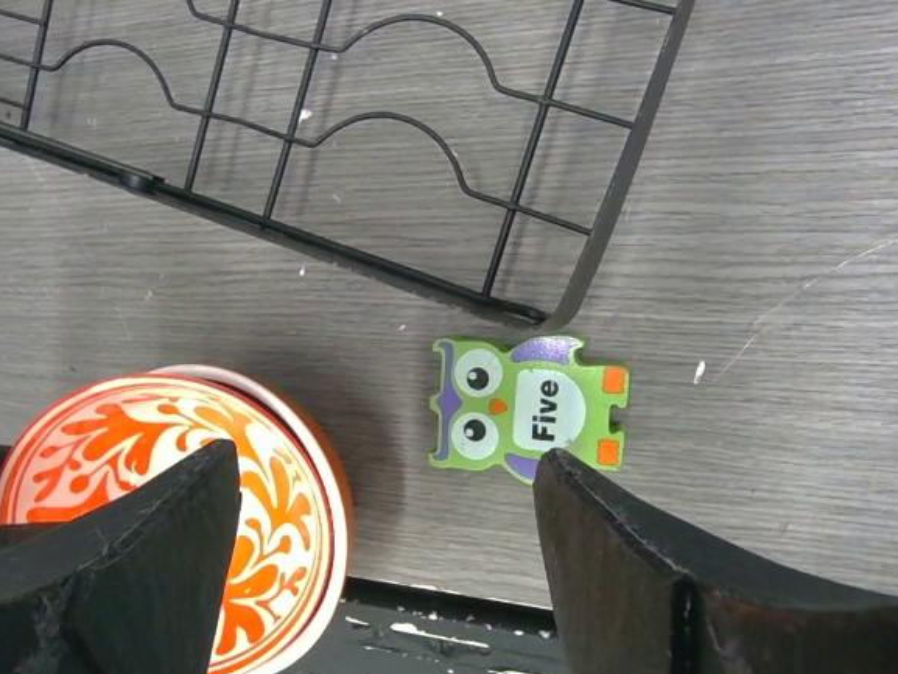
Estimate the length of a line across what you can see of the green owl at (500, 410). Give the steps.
Real span: about 6.3 cm
Opposite edges: (433, 410), (610, 410)
Apparent span = 610 - 433 = 177 px
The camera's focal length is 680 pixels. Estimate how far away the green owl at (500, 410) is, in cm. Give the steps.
Depth = focal length * real span / apparent span = 680 * 6.3 / 177 = 24.2 cm
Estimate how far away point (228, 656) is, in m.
0.230
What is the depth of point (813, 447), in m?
0.228
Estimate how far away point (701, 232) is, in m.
0.233
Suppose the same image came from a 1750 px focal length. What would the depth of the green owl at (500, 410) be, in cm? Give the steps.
Depth = focal length * real span / apparent span = 1750 * 6.3 / 177 = 62.3 cm
